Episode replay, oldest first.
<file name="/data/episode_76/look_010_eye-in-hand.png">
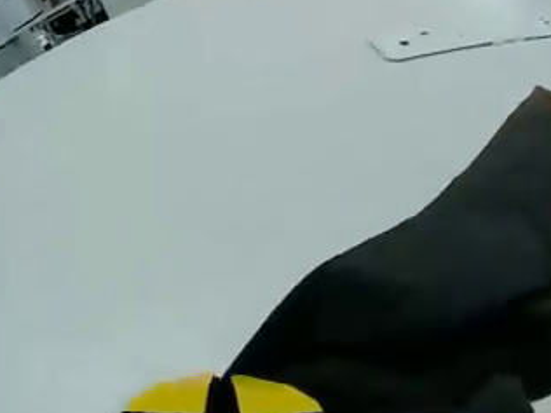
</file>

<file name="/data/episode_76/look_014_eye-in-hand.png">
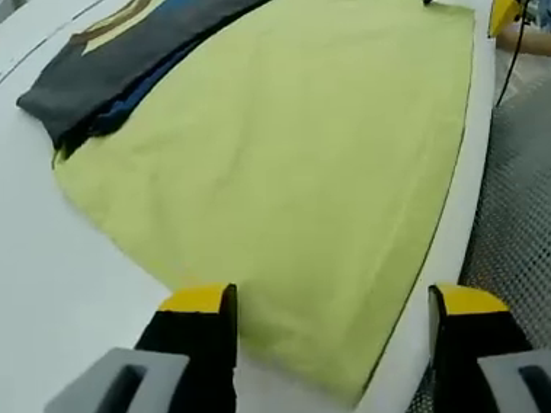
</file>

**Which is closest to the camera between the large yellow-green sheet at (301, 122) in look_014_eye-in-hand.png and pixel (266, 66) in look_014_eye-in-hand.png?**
the large yellow-green sheet at (301, 122) in look_014_eye-in-hand.png

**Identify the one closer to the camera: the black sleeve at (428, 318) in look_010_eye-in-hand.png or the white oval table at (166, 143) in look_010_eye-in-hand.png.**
the black sleeve

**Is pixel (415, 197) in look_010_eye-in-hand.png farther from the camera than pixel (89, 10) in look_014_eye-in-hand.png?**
no

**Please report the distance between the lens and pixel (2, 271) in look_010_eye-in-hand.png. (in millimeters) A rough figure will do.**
241 mm

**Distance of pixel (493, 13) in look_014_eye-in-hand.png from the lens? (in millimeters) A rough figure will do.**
191 mm

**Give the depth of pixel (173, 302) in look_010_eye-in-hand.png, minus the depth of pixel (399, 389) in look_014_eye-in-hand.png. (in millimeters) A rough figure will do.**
87 mm

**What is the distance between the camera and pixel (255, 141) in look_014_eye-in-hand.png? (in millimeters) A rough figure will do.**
179 mm

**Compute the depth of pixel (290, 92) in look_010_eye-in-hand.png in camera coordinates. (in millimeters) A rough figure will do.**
312 mm

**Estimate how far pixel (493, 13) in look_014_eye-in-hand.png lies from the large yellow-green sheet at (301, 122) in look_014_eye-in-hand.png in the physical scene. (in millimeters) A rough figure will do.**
224 mm

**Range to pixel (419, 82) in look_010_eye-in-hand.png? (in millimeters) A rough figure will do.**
287 mm

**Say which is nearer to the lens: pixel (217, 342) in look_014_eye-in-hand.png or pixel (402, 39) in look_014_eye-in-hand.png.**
pixel (217, 342) in look_014_eye-in-hand.png

